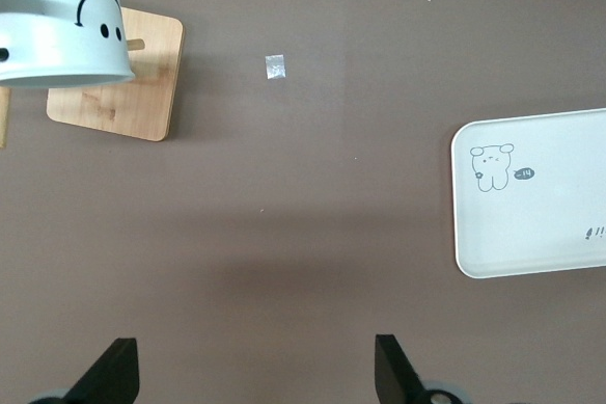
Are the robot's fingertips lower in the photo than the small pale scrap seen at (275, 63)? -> Yes.
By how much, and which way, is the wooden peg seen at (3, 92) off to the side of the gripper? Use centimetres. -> Left by 20.0 centimetres.
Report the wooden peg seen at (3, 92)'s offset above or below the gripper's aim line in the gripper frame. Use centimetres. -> Up by 12.5 centimetres.
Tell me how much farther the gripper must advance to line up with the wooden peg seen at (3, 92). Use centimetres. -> 14.4 centimetres.
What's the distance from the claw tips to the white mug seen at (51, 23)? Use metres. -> 0.229 metres.
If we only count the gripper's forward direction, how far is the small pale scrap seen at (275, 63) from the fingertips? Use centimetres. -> 38.3 centimetres.
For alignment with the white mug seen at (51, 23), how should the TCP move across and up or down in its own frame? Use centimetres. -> Left by 13.4 centimetres, then up by 15.9 centimetres.
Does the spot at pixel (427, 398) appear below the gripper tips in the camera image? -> Yes.
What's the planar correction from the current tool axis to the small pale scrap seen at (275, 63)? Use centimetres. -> Left by 0.2 centimetres, then up by 20.0 centimetres.
